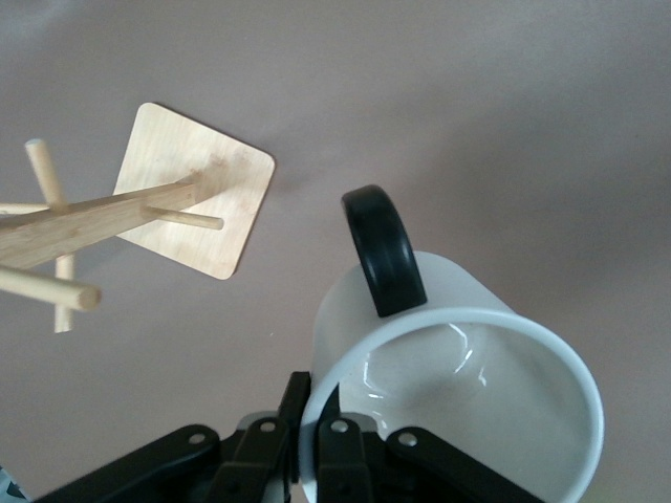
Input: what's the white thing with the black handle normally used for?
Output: drinking hot drinks like coffee or tea
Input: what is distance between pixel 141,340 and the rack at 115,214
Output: Around 27.8 cm
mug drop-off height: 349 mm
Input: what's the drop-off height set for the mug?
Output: the mug drop-off height is 349 mm.
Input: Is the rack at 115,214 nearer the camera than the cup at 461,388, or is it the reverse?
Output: The cup
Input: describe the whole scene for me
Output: a black gripper is at the rim of a white mug with a black handle, over a plain greyish surface. to the left there's a light wooden stand with pegs sticking out of its post and a flat square base. a small bit of something patterned peeks in at the bottom left corner.
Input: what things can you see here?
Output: a mug, a wooden stand with pegs, a black gripper
